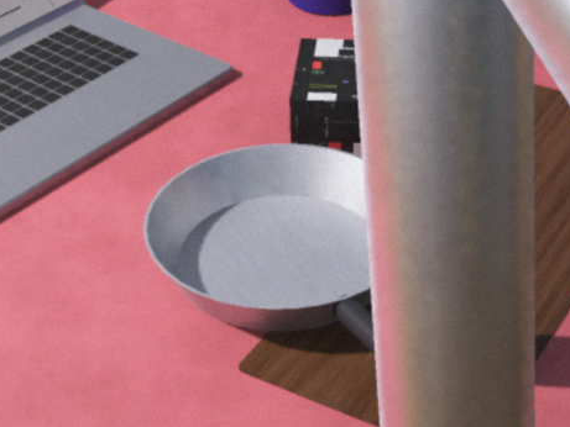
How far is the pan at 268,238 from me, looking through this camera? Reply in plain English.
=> About 119.7 cm from the camera.
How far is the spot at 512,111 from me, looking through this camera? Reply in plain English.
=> About 56.3 cm from the camera.
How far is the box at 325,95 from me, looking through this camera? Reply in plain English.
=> About 126.9 cm from the camera.
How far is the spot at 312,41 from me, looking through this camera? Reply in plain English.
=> About 135.6 cm from the camera.
